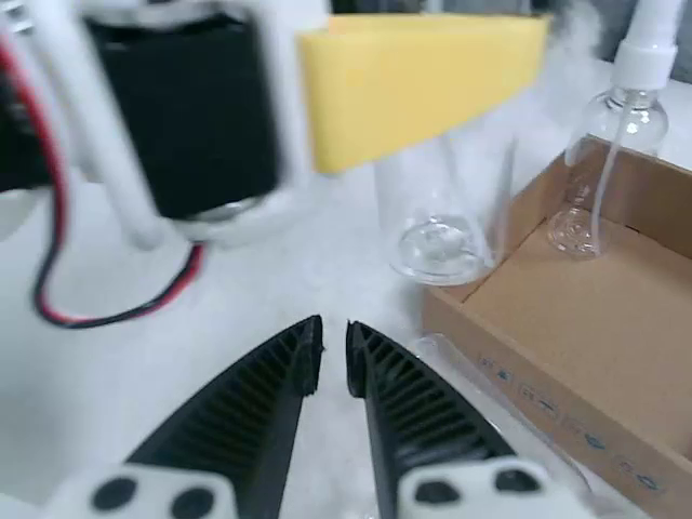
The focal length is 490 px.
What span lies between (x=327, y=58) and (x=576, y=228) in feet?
0.811

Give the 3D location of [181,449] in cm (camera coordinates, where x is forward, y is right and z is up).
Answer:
(8.5, -3.0, -3.3)

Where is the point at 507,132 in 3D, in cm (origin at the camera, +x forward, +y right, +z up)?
(36.1, 11.1, 9.4)

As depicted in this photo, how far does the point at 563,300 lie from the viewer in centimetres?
27.2

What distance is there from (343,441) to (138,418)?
0.355 ft

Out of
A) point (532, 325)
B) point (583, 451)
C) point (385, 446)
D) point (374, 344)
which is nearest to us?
point (385, 446)

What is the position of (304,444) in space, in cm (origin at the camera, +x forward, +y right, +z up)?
(23.8, -2.6, -9.0)

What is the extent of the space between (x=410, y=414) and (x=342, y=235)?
22.8cm

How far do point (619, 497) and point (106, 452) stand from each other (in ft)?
0.785

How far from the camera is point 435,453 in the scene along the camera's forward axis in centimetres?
8.5

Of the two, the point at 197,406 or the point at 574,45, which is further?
the point at 574,45

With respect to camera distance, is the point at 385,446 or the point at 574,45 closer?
the point at 385,446

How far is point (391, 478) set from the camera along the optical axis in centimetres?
8.1

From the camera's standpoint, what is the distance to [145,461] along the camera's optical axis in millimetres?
81

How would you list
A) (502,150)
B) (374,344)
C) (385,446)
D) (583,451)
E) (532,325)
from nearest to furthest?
(385,446), (374,344), (583,451), (532,325), (502,150)

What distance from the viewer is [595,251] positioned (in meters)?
0.287

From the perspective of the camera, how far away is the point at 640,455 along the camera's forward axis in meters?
0.175

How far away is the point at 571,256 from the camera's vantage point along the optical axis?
289 mm

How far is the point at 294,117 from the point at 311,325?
0.059m

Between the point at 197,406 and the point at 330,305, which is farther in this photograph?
the point at 330,305

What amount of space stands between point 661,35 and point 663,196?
10.3 cm

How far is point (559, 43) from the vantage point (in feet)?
1.396

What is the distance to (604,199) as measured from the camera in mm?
257
